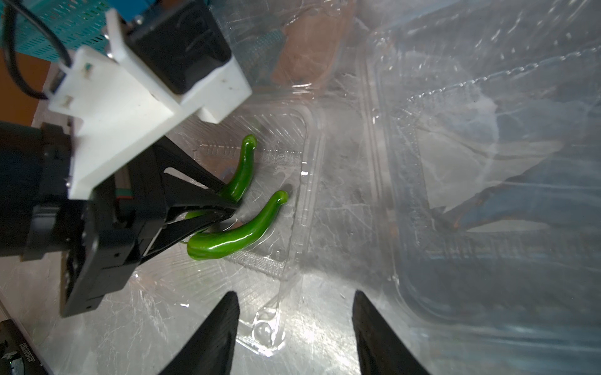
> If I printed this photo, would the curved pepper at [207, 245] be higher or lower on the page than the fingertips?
higher
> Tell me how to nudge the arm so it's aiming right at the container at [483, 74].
12.1 centimetres right and 8.6 centimetres up
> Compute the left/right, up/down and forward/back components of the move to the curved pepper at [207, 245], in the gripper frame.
7.4 centimetres left, 3.5 centimetres down and 7.4 centimetres forward
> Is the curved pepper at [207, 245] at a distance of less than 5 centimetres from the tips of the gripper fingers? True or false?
false
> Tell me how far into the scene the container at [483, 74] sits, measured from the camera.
13.6 centimetres
